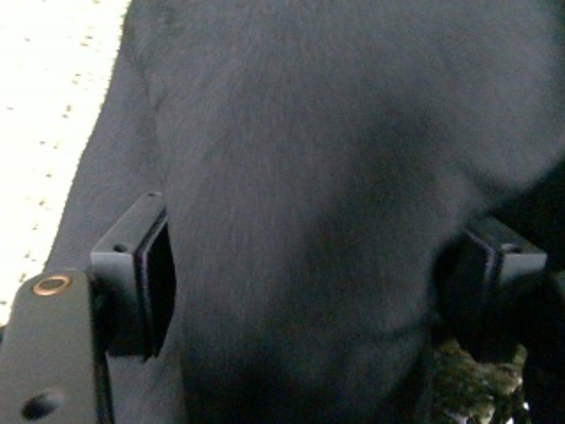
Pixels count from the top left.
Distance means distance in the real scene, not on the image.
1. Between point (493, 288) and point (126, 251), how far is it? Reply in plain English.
I'd say 0.073 m.
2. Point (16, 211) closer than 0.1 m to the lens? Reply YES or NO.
NO
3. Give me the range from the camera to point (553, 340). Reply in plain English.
The camera is 0.067 m from point (553, 340).
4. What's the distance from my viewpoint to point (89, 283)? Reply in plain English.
Approximately 0.072 m.
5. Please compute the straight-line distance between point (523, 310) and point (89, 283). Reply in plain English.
Just about 0.086 m.
